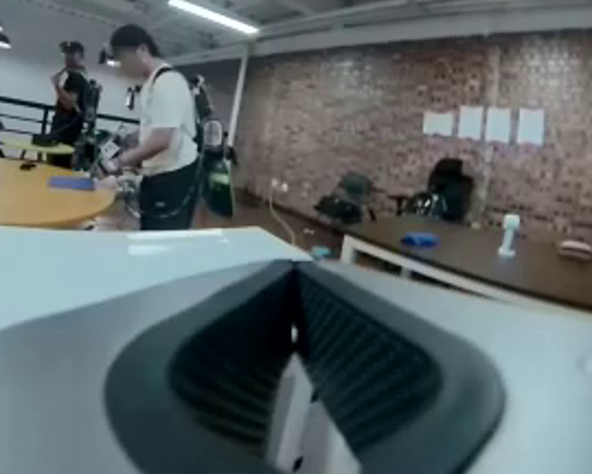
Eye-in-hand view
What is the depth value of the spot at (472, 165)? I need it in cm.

The camera is 275.3 cm from the spot at (472, 165).

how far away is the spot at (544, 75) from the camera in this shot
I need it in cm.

Its depth is about 216.9 cm.

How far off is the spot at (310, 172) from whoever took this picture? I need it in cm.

I'd estimate 410.1 cm.

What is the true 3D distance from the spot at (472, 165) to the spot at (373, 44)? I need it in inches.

Close to 68.7 in.

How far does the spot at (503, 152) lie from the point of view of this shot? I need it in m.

Its depth is about 2.555 m.

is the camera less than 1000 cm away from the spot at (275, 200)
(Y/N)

Y

